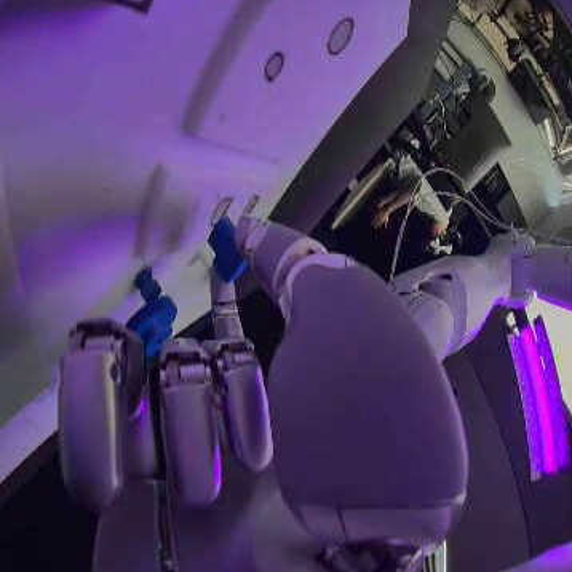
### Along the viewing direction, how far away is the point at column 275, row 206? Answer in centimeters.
25.7 cm

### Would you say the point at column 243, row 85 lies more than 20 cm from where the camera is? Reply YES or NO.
NO

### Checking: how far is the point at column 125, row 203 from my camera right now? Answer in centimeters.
8.1 cm

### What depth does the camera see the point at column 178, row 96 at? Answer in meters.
0.069 m

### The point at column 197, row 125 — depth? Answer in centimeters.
8.5 cm

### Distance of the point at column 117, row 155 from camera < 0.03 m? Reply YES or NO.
NO

